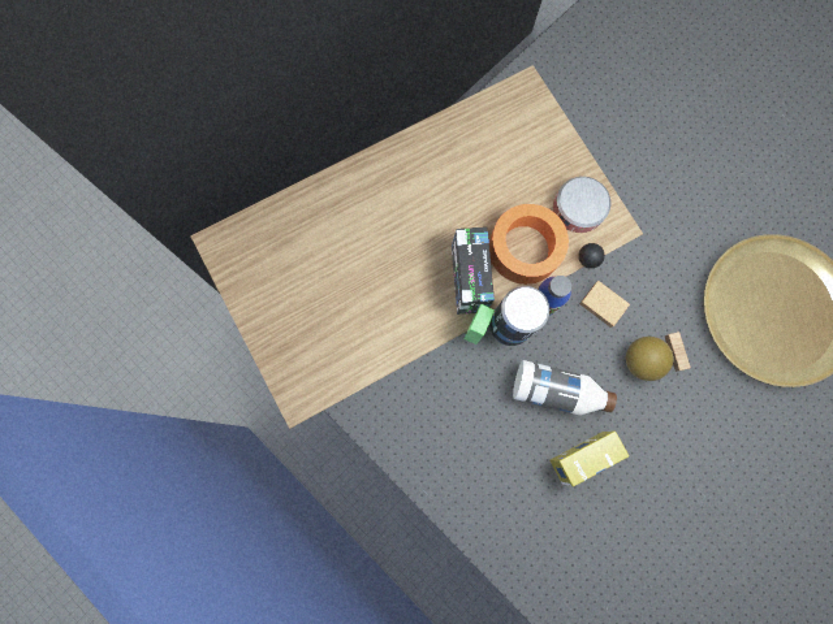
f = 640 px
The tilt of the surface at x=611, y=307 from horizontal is 0 degrees.
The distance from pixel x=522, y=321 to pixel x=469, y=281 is 10.0 centimetres.
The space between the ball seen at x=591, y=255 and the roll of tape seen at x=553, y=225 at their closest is 2.4 centimetres.
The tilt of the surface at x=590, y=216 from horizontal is 2 degrees.
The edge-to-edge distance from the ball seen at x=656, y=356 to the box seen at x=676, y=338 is 1.7 centimetres.
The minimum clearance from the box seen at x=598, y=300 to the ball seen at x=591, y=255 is 2.0 centimetres.
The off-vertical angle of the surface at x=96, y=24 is 0 degrees.
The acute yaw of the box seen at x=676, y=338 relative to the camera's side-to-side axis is 77 degrees.
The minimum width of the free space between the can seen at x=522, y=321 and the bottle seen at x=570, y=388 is 2.6 centimetres.
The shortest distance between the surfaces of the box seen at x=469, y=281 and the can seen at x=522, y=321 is 0.9 centimetres.
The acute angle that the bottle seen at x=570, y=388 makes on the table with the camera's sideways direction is 14 degrees.
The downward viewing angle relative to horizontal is 78 degrees.
